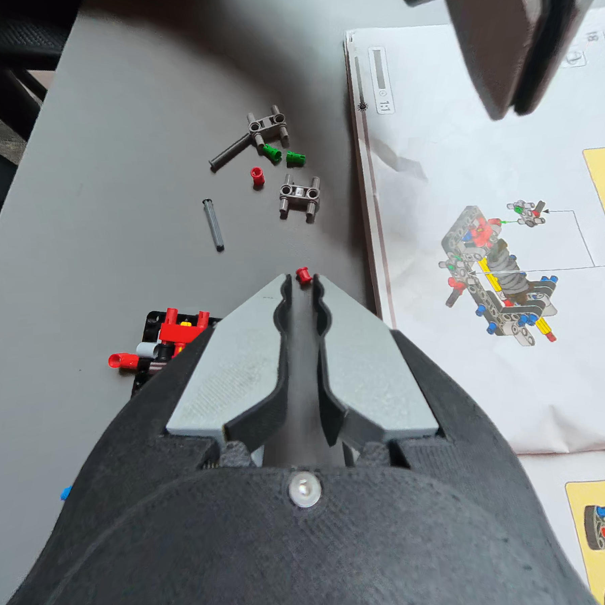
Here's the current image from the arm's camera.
camera to the spot at <411, 312> distance pls
A. 0.204 m B. 0.139 m
B
I need to know which of the spot at <27, 388> and the spot at <566, 30> is farther from the camera.
A. the spot at <27, 388> B. the spot at <566, 30>
A
Tell me which of the spot at <598, 257> and the spot at <58, 215> sits nearer to the lens.
A. the spot at <58, 215> B. the spot at <598, 257>
B
How much is the distance from the spot at <58, 215> to the spot at <251, 35>?
A. 0.179 m B. 0.119 m
A
depth from camera for the spot at <251, 35>
A. 0.885 m B. 0.192 m C. 0.412 m
B
